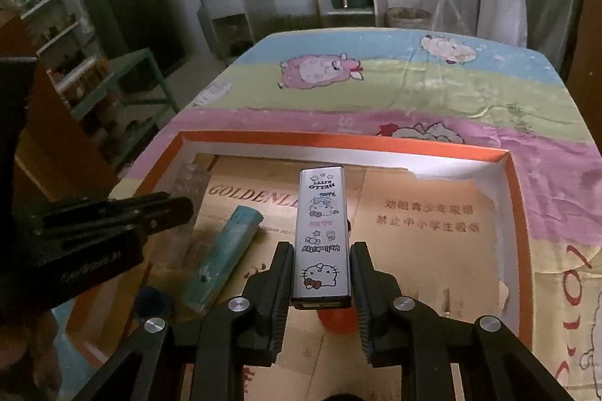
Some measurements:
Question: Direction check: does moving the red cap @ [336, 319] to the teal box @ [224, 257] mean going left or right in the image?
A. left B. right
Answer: A

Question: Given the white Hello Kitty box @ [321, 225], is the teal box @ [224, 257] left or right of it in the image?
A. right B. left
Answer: B

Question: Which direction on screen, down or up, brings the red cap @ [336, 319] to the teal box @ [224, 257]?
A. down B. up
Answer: B

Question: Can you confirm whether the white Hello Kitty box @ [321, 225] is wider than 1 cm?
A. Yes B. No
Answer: A

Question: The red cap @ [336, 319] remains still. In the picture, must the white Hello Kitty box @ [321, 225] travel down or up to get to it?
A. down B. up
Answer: A

